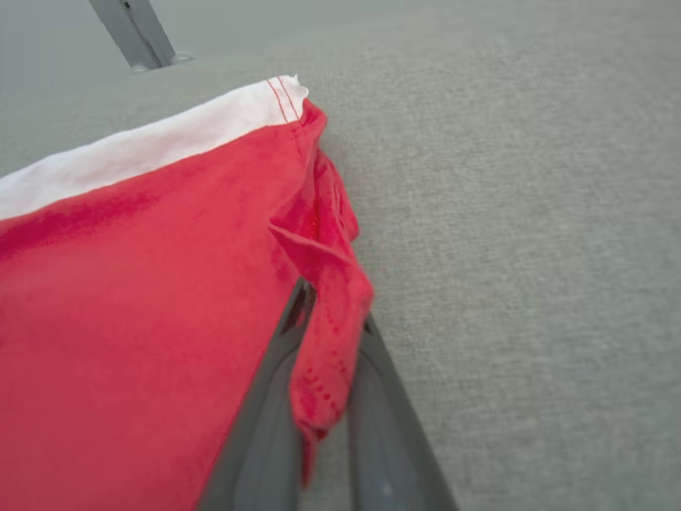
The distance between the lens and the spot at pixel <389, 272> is 12.9cm.
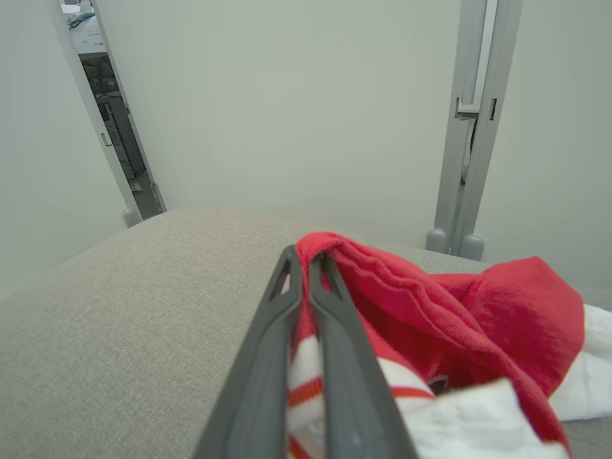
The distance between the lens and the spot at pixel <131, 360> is 28.1cm.
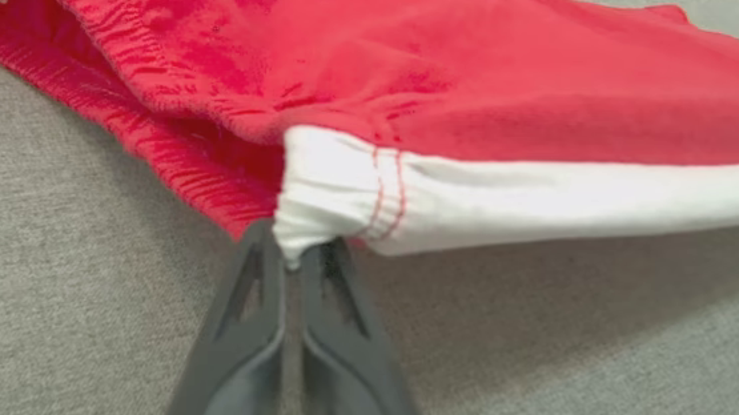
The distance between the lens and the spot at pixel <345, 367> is 7.8cm.
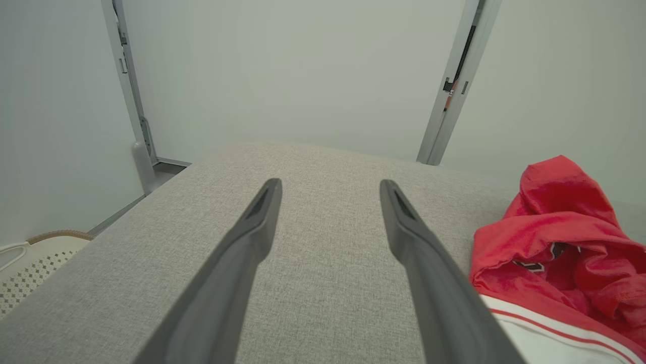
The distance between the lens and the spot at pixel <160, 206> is 31.2cm.
